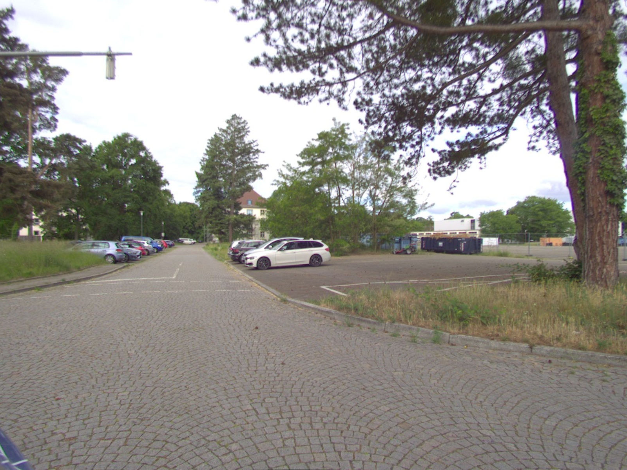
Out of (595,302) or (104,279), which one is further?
(104,279)

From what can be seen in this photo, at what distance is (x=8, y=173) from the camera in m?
21.7

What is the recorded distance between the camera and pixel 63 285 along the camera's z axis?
13213 millimetres

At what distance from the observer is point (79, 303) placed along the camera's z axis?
8.83 m

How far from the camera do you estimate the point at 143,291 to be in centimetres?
1106

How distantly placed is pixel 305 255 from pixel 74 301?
1237 cm

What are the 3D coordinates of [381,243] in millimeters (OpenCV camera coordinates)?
(5675, 686, 32916)

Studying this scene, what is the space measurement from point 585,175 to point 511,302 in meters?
3.87

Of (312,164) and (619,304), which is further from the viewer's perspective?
(312,164)

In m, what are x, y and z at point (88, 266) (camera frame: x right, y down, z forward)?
(-11.64, 1.56, 19.80)

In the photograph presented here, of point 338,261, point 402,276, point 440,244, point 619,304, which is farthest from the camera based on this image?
point 440,244

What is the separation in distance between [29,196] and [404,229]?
26.2 metres

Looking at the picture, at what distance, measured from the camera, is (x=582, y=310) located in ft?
21.7

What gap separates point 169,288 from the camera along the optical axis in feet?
38.6

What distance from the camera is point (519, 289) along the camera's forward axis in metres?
8.89

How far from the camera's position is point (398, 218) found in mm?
31651

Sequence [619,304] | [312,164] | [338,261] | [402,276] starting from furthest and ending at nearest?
[312,164]
[338,261]
[402,276]
[619,304]

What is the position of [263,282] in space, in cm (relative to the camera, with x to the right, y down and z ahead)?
(-182, 166, 1411)

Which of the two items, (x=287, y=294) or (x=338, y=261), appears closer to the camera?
(x=287, y=294)

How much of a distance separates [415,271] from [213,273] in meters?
8.87

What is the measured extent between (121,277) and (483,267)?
591 inches

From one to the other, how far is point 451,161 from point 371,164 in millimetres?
18344

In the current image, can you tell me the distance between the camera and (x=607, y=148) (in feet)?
28.2
